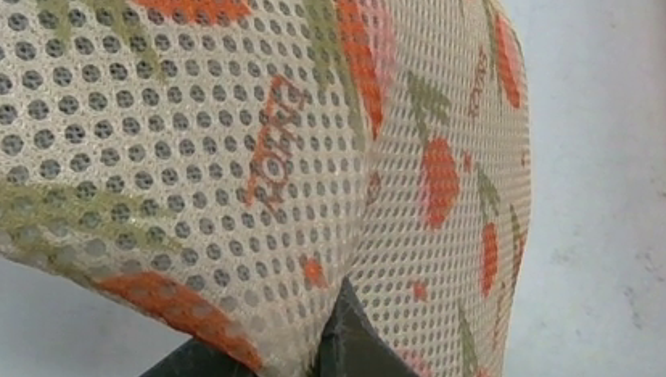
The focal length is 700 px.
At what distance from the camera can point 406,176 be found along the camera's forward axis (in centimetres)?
15.5

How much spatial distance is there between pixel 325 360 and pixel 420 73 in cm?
7.9

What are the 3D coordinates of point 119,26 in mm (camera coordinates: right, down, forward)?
(-27, -20, 88)

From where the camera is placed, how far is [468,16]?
179 millimetres

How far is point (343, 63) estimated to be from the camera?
11.2 cm

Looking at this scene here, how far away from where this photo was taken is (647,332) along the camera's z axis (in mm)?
469

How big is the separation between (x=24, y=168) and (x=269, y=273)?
0.112ft

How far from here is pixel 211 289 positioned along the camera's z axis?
0.295 feet

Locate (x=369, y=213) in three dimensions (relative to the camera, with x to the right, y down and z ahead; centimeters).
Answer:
(0.7, 0.5, 14.5)

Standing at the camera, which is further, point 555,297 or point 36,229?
point 555,297

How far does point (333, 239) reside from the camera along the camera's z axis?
107mm

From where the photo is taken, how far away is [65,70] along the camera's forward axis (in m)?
0.084

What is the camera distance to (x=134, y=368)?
13.38 inches

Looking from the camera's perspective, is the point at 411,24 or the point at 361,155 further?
the point at 411,24

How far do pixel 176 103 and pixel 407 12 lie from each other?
70 mm

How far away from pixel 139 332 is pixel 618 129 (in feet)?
1.129

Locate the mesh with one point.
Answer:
(132, 55)

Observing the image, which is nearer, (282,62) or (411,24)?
(282,62)
